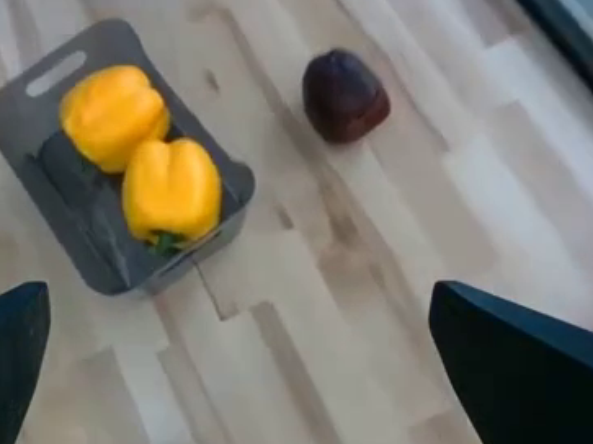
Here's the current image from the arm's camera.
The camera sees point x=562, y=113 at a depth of 487 mm.
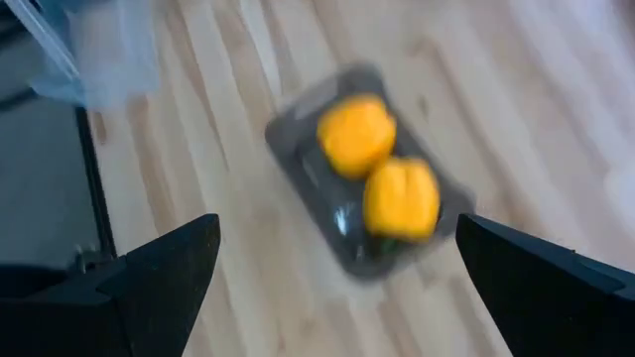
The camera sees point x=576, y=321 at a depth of 64 mm.
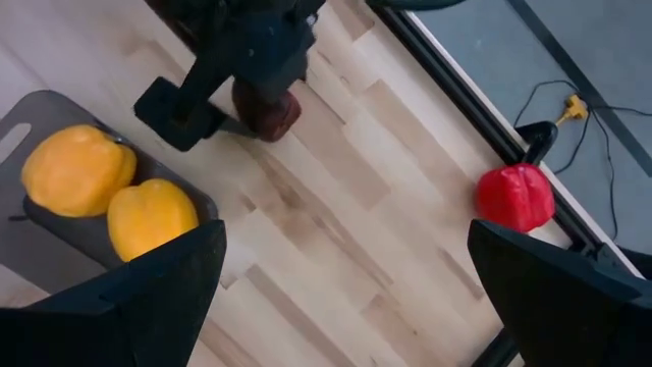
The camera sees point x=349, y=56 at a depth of 413 mm.
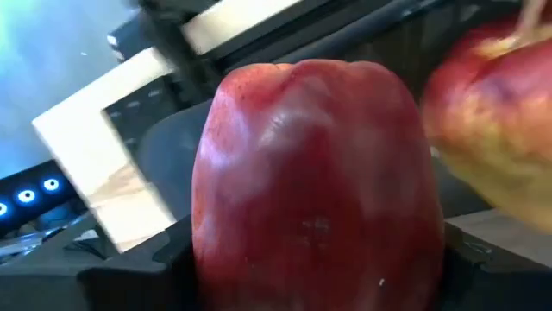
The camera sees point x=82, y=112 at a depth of 233 mm.
